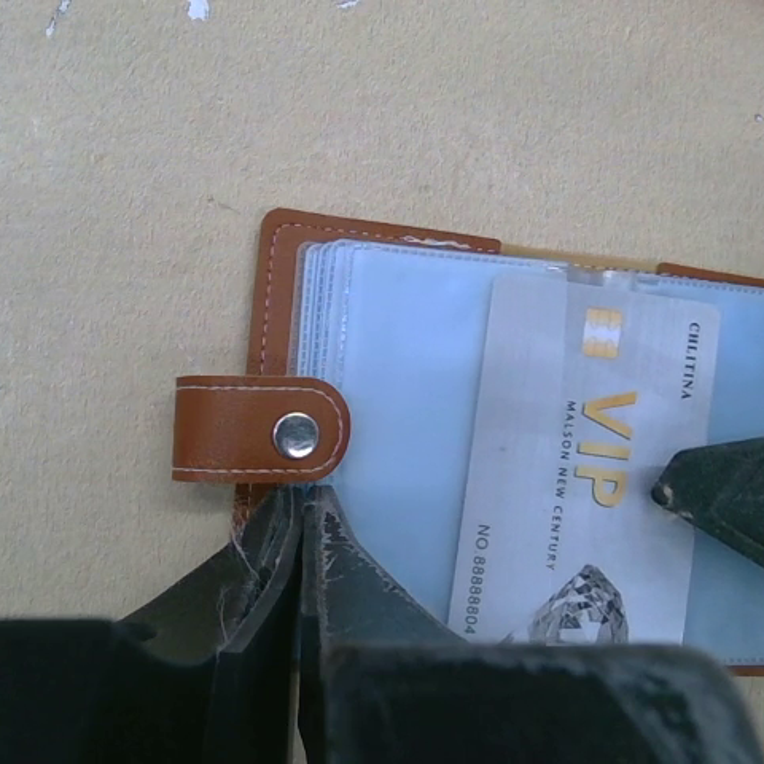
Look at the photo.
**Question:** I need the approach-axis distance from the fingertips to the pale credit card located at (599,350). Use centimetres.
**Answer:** It's 3.3cm.

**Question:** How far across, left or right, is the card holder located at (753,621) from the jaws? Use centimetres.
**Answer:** Probably 11.2cm to the right.

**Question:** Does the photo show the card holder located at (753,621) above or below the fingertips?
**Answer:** In the photo, the card holder located at (753,621) is below the fingertips.

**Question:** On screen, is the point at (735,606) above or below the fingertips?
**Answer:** The point at (735,606) appears below the fingertips in the image.

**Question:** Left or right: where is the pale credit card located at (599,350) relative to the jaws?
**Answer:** Right.

